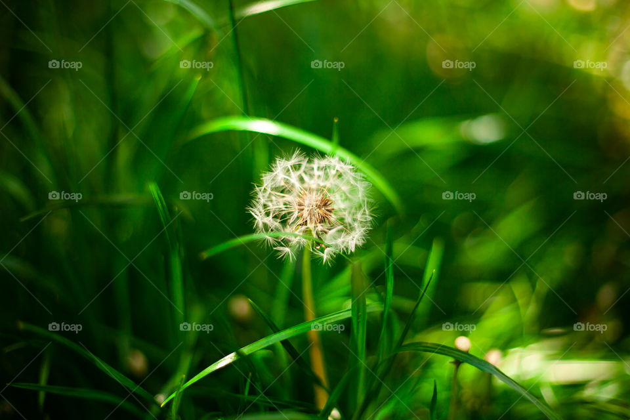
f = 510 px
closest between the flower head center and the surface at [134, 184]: the flower head center
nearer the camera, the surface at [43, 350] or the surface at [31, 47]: the surface at [43, 350]
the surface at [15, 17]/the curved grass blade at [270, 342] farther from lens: the surface at [15, 17]
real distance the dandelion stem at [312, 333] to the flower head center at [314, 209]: 43 mm
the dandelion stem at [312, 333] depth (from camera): 173 mm
